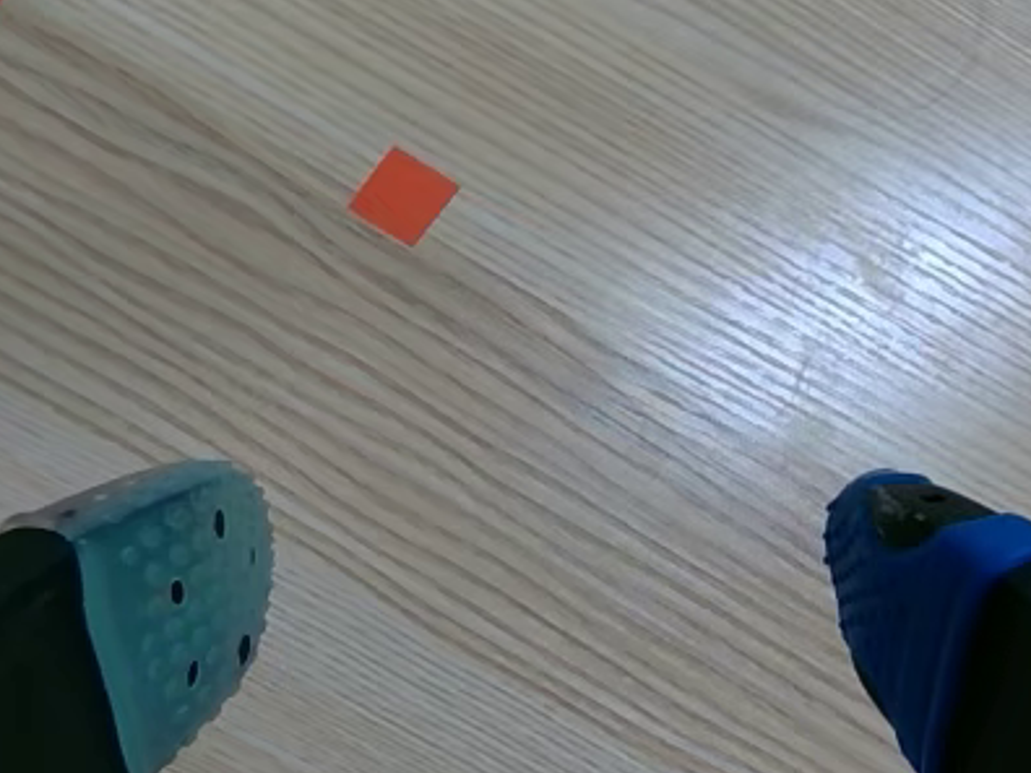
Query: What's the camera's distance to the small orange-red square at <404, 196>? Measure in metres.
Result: Its depth is about 0.254 m.
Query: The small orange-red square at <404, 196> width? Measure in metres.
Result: Around 0.019 m across.
